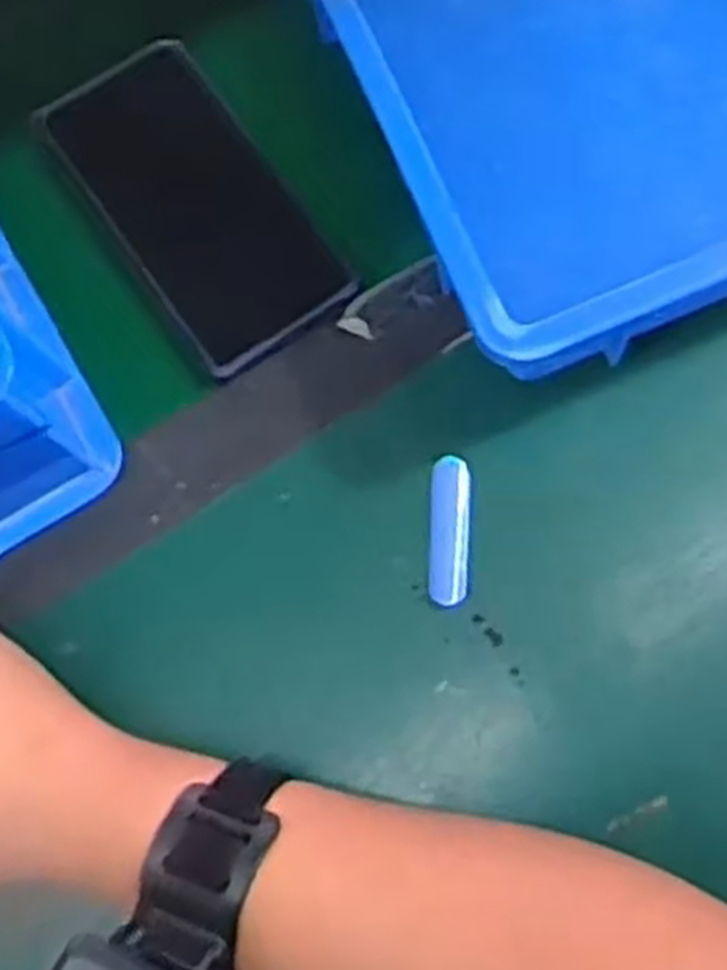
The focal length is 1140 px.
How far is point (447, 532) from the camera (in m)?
0.476
